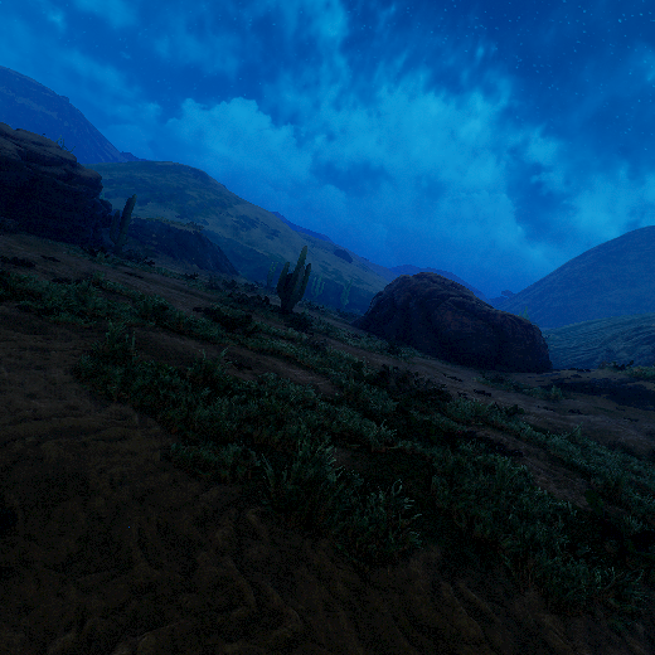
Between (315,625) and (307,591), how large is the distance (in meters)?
0.21

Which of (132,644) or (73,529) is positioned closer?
(132,644)

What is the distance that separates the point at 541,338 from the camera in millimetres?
20493

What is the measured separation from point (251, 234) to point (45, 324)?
7008 centimetres

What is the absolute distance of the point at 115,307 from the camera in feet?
24.1

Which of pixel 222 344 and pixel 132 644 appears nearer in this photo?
pixel 132 644

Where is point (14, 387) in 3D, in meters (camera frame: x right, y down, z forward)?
(-2.53, 0.48, 3.29)

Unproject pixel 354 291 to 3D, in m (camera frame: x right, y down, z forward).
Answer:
(4.80, -6.31, 69.69)

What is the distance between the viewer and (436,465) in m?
4.50

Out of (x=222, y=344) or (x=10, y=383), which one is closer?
(x=10, y=383)

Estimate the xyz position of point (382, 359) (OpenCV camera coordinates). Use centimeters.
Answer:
(173, 98, 1260)

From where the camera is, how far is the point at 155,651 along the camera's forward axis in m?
1.54

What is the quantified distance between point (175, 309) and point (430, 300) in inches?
637

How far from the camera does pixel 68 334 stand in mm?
5228

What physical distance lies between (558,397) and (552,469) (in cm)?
1018

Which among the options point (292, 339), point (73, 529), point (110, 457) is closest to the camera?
point (73, 529)

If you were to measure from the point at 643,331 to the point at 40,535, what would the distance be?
49244mm

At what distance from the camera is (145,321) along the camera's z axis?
7207mm

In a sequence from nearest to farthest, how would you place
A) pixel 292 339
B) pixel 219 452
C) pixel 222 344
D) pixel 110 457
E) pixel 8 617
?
pixel 8 617 → pixel 110 457 → pixel 219 452 → pixel 222 344 → pixel 292 339

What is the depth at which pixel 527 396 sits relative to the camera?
14970 mm

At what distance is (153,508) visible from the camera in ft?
7.76

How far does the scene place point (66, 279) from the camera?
354 inches

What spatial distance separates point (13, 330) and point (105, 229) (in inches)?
1240
